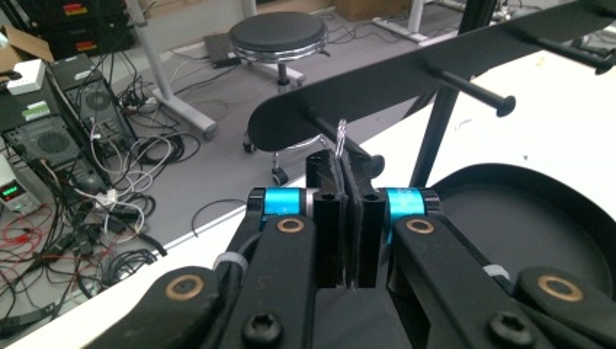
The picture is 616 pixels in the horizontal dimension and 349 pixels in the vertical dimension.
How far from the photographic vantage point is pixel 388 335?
0.237 m

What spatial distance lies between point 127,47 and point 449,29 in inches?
89.62

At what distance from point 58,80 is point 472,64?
1.461 meters

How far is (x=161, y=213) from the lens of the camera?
1153 mm

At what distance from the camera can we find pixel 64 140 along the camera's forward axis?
3.413 feet

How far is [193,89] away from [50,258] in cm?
106.6

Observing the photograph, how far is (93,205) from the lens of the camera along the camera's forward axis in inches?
44.60

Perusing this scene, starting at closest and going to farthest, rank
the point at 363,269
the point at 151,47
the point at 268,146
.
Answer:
1. the point at 363,269
2. the point at 268,146
3. the point at 151,47

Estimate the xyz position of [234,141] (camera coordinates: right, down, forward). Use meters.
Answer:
(-0.332, -0.148, 1.425)

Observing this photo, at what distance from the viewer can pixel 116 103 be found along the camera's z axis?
4.155ft

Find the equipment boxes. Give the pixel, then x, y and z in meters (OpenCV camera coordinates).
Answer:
(45, 119), at (-0.823, -0.171, 0.980)

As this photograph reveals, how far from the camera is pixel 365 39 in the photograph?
2180 mm

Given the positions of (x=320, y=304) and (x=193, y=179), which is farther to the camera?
(x=193, y=179)

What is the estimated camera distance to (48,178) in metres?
1.054

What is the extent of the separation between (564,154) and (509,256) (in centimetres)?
18.1

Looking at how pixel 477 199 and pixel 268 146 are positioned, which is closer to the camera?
pixel 268 146

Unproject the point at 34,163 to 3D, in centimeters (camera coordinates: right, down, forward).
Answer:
(-89.1, -3.6, 101.7)

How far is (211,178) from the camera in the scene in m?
1.269
